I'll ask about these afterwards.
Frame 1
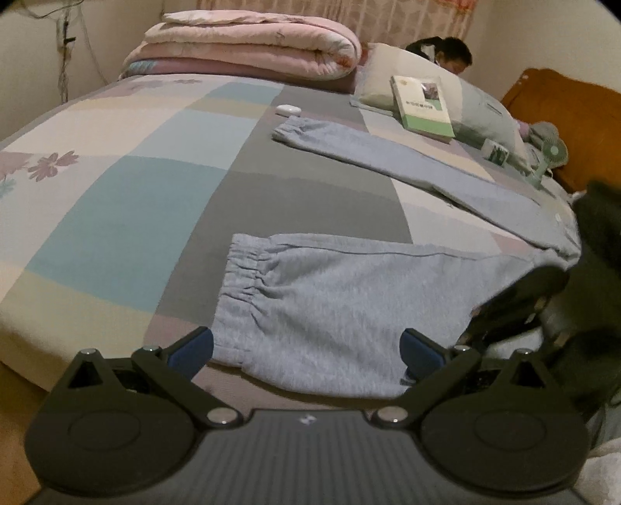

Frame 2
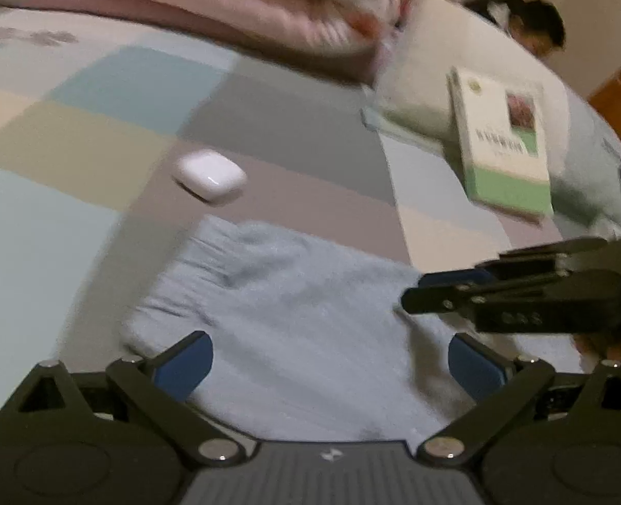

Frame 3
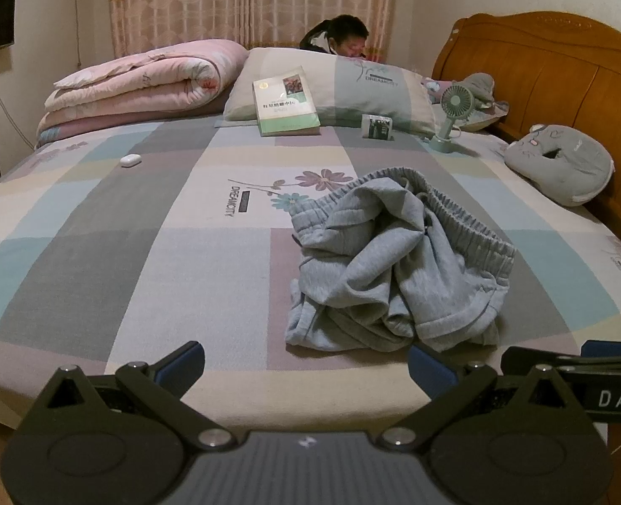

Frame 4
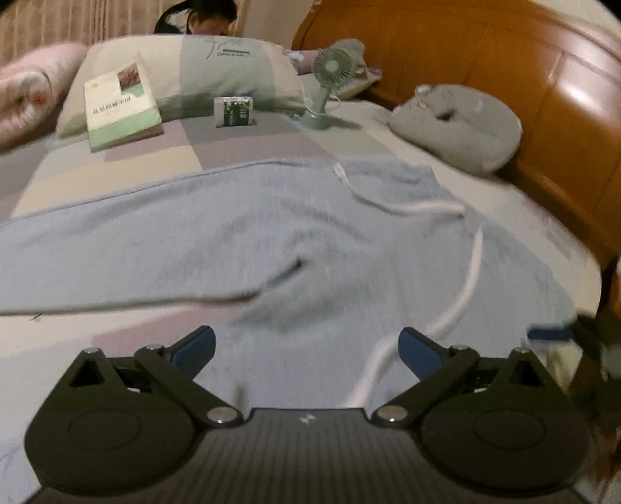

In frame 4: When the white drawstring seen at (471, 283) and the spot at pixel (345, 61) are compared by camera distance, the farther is the spot at pixel (345, 61).
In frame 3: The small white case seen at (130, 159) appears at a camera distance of 26.0 in.
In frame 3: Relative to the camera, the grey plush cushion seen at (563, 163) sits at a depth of 25.2 in.
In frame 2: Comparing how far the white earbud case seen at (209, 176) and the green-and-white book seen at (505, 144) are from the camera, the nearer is the white earbud case.
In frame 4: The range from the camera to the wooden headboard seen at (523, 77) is 20.0 in.
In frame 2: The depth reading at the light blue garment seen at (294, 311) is 9.5 in.
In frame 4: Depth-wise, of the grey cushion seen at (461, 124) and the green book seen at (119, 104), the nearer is the green book.
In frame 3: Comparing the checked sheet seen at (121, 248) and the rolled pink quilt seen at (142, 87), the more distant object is the rolled pink quilt.
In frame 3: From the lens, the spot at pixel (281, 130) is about 32.4 in away.
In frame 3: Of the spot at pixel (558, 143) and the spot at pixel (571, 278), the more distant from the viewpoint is the spot at pixel (558, 143).
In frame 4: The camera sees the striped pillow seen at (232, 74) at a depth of 23.1 in.
